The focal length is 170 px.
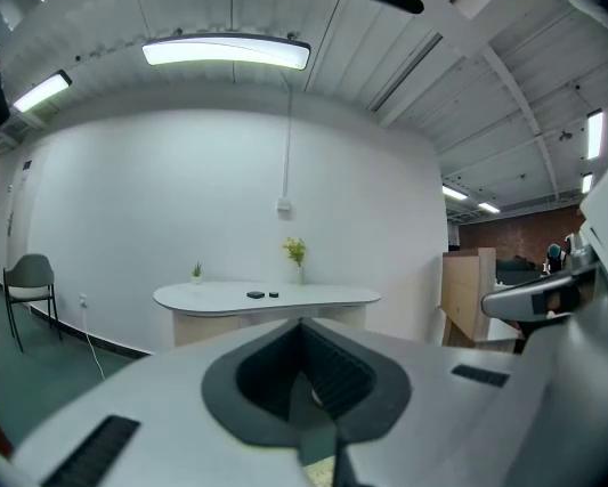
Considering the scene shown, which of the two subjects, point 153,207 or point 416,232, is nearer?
point 153,207

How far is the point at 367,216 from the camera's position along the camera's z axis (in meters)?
1.399

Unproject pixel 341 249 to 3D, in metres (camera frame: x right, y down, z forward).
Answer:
(0.292, 0.045, 1.320)

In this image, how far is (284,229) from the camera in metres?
1.217

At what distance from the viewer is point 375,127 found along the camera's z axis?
150.7 cm

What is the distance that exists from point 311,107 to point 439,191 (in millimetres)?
1705

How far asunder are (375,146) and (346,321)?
157.1cm

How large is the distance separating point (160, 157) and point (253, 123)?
79.5 cm

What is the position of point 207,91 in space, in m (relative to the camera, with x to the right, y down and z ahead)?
(-0.863, -1.361, 1.096)

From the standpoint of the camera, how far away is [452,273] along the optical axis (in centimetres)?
127.1

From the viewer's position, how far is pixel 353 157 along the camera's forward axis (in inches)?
55.14

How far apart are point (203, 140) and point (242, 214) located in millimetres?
691

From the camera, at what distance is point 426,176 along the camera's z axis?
1.648 metres

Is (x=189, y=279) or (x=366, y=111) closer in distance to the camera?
(x=189, y=279)

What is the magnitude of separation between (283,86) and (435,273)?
95.65 inches

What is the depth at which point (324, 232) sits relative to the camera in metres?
1.291

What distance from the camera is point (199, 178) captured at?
1075mm

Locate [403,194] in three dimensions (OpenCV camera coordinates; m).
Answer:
(0.976, -0.475, 1.525)

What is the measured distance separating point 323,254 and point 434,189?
5.148ft

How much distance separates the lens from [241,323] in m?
0.674
